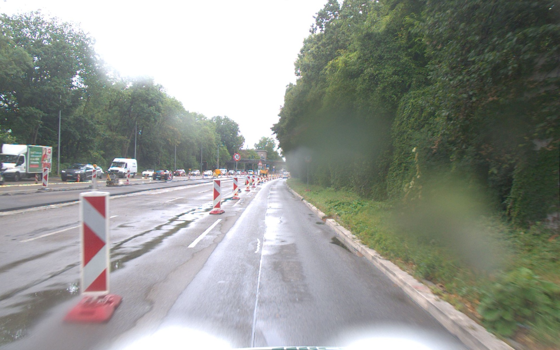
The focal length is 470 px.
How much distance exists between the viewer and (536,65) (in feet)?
40.0

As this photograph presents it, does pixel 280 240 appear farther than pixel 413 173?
No

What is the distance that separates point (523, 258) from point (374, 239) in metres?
3.06

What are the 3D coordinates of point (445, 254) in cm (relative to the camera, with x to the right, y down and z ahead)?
(268, 131, 782)

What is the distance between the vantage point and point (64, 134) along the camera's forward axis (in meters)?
57.4

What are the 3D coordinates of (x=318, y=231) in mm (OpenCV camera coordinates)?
(945, 1541, 12939)

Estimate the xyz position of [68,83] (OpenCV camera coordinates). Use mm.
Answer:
(-24789, -9646, 54014)

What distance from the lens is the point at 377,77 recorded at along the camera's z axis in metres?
20.2

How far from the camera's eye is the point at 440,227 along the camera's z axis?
1090 centimetres

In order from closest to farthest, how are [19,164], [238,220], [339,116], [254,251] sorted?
[254,251], [238,220], [339,116], [19,164]

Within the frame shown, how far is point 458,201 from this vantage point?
15060 mm

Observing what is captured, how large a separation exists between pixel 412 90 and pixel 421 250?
507 inches

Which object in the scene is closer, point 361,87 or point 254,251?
point 254,251

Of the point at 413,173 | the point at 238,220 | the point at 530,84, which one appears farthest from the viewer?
the point at 413,173

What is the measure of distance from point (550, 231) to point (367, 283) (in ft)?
18.6

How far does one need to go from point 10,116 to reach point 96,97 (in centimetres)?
1066

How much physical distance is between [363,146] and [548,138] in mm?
9672

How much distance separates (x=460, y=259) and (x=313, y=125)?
39.3 m

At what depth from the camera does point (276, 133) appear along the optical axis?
63.6m

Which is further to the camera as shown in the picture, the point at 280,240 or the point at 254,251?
the point at 280,240

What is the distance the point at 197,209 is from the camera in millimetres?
19337

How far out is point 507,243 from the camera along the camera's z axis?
27.3ft

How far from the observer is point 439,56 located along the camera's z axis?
13.5 m
